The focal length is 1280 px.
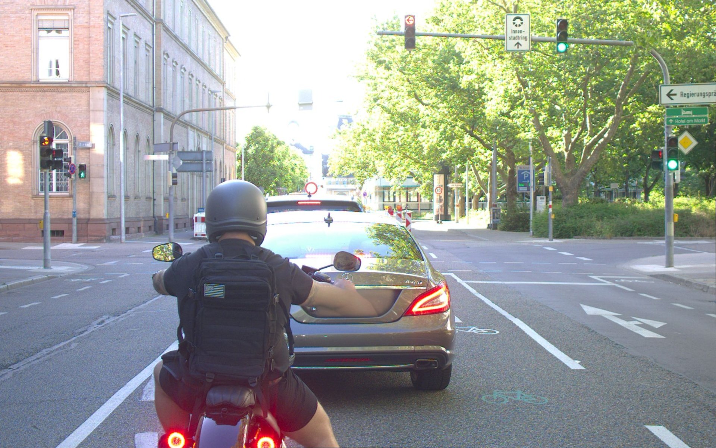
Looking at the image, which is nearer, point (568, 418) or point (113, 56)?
point (568, 418)

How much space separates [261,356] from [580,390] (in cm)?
610

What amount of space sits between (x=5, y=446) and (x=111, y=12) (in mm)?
41697

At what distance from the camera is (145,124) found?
55290 mm

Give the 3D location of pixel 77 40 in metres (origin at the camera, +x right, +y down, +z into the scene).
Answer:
(-10.60, -6.79, 48.72)

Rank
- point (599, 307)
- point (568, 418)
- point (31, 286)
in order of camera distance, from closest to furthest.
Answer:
point (568, 418), point (599, 307), point (31, 286)

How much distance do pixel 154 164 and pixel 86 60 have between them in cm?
1003

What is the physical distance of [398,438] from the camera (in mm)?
8342

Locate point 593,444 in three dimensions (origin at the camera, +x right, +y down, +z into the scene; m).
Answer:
(1.52, 1.43, 8.18)

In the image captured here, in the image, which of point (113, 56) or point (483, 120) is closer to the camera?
point (113, 56)

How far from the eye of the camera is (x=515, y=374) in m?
11.4

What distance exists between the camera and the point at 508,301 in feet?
65.3

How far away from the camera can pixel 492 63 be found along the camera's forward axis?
57.8 meters

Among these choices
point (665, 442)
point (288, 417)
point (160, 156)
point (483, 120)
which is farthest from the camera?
point (483, 120)

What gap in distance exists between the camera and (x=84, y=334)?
50.4ft

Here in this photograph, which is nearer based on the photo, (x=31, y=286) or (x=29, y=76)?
(x=31, y=286)

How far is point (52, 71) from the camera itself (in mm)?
48631

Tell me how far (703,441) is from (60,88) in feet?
140

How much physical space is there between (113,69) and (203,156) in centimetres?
1670

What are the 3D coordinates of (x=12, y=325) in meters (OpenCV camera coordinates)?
(-4.38, 1.34, 16.30)

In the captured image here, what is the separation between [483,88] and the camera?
6914cm

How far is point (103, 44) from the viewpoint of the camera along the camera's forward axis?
4825 centimetres

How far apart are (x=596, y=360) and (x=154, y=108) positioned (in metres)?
46.7
